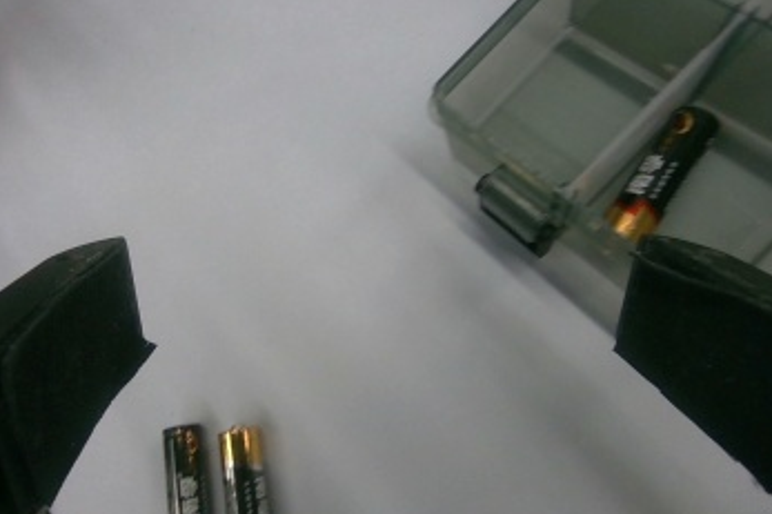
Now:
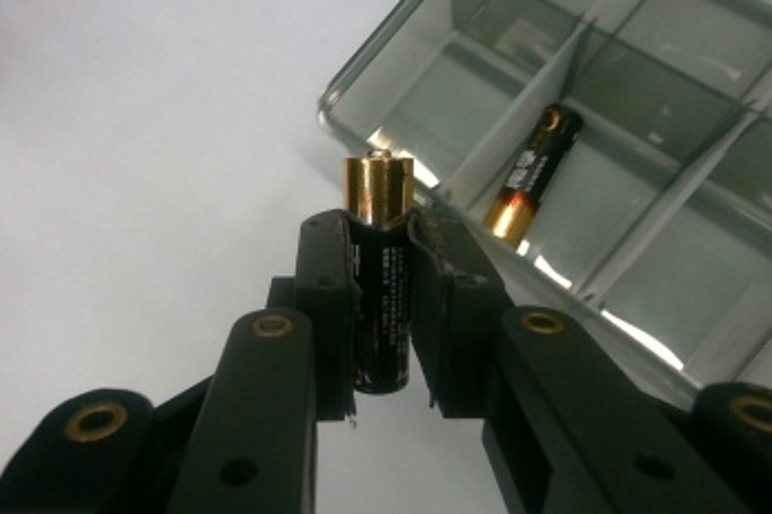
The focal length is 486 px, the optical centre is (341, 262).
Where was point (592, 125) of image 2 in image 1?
[727, 130]
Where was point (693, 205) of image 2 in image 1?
out of view
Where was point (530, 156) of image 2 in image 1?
[657, 161]
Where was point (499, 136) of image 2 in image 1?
[633, 136]
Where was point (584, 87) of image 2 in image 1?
[719, 90]
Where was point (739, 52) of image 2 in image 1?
out of view
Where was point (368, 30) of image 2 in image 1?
[473, 25]
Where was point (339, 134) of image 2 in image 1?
[448, 124]
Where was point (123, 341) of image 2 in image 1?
[201, 330]
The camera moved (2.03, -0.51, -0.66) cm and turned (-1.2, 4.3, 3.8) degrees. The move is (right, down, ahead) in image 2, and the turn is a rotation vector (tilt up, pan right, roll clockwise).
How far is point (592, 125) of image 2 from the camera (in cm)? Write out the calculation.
Same point in image 1: (727, 130)
Lens distortion: small
Corrected for the turn = (727, 130) rotated by (1.2, -4.3, -3.8) degrees = (664, 103)
Disparity in x = 664 - 592 = 72 px
Pixels from centre = 664 - 341 = 323 px
Depth = (focal length * move right - pixels from centre * move ahead) / disparity = (486 * 2.03 - 323 * (-0.66)) / 72 = (986.58 - (-213.18)) / 72 = 1199.76 / 72 = 16.7 cm
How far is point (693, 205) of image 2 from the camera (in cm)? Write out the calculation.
Same point in image 1: out of view, so can't triangulate
Estimated depth ~ 15.5 cm
